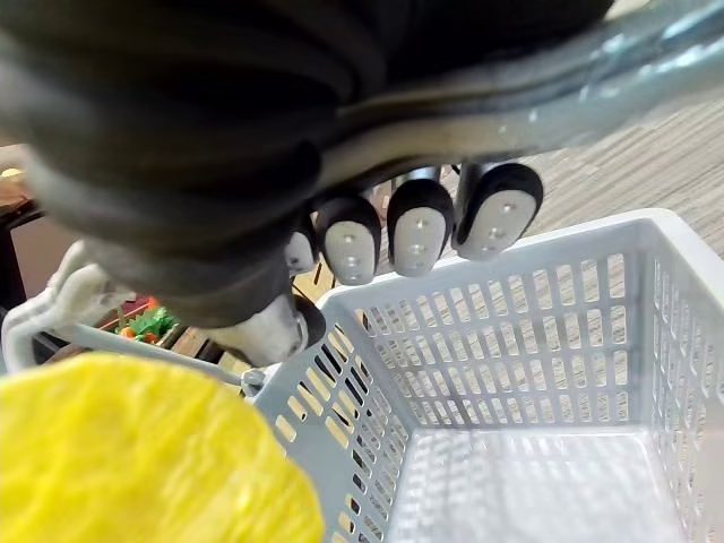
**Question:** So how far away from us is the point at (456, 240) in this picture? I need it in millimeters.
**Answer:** Looks like 105 millimeters.

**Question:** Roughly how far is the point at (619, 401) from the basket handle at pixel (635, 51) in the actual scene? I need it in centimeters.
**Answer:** Just about 30.8 centimeters.

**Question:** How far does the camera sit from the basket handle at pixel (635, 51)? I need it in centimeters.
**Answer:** Maybe 5.5 centimeters.

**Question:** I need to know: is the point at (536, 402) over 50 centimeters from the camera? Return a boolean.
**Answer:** False

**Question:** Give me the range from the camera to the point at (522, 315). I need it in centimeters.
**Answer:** I'd say 26.4 centimeters.

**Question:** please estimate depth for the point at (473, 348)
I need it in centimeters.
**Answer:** It's roughly 29.9 centimeters from the lens.

